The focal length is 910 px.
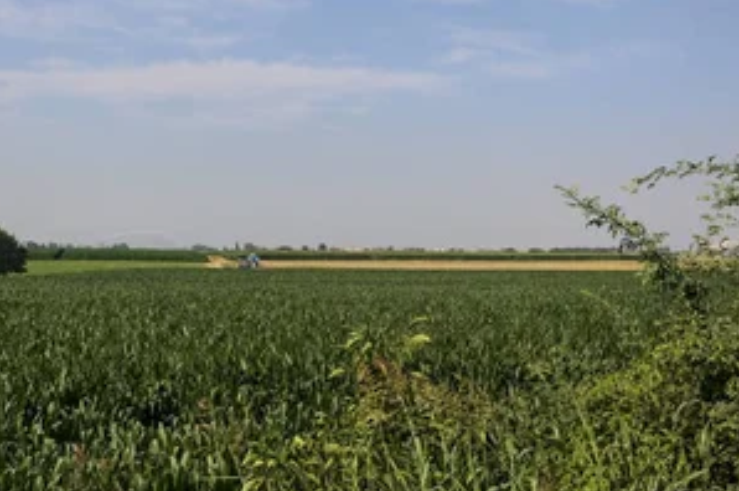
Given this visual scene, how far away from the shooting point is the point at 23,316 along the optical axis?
57.3ft

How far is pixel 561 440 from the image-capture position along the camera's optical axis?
18.1 feet

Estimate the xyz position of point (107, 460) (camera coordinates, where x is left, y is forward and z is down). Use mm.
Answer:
(1690, 5814, 1380)

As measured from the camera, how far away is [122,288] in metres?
32.6

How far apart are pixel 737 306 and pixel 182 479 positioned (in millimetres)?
3551

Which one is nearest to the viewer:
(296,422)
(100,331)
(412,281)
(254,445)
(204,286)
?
(254,445)

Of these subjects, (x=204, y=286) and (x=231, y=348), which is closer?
(x=231, y=348)

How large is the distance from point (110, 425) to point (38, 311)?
13.0m

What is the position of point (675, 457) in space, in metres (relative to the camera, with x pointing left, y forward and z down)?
(-1.57, 4.82, 1.09)

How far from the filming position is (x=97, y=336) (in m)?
12.7

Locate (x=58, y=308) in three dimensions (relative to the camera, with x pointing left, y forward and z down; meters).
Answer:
(7.00, 20.08, 1.42)

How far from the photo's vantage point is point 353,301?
23.0 meters

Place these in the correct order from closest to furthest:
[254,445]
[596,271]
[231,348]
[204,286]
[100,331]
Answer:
1. [254,445]
2. [231,348]
3. [100,331]
4. [204,286]
5. [596,271]

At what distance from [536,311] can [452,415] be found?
13031mm

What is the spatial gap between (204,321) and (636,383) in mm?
11386

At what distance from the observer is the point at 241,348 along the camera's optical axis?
1096 centimetres

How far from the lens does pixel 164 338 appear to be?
12.7 metres

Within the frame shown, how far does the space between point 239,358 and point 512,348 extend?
3.50 metres

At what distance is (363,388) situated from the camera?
7.17 m

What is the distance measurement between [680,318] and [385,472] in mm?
2070

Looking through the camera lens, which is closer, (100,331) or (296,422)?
(296,422)

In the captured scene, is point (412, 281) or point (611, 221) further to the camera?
point (412, 281)

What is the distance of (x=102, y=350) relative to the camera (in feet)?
35.4
